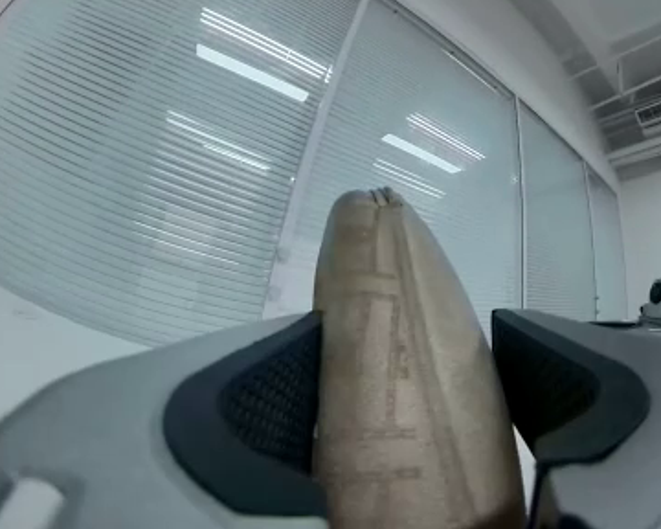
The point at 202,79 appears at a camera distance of 67 cm.
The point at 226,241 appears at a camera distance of 72 cm.
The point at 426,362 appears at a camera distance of 7 cm.
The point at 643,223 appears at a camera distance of 182 cm.
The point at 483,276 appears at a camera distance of 104 cm.
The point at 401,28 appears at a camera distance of 92 cm.
